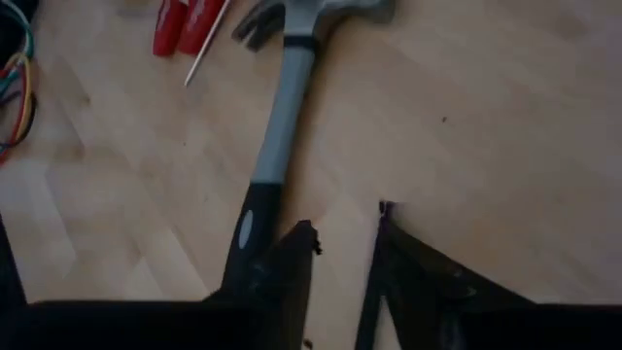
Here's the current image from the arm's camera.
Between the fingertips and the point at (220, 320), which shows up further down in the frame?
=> the point at (220, 320)
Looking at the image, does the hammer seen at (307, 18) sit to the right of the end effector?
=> no
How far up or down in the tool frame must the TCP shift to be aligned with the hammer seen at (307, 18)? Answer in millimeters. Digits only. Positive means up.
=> 78
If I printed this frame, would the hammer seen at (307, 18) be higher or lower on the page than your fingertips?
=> higher
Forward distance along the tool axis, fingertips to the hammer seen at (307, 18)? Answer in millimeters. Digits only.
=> 119
